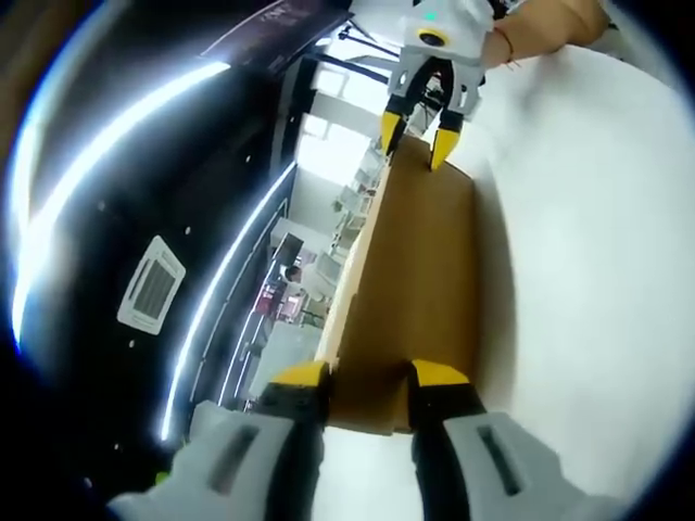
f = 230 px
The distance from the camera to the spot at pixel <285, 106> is 3.2 meters.
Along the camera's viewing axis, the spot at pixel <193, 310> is 2.9 meters out.
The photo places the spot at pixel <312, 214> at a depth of 5.9 meters.
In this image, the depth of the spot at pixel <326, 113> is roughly 4.0 meters.
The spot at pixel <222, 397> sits 4.0 meters from the camera.
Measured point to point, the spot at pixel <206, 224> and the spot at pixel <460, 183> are 3.4 meters apart.
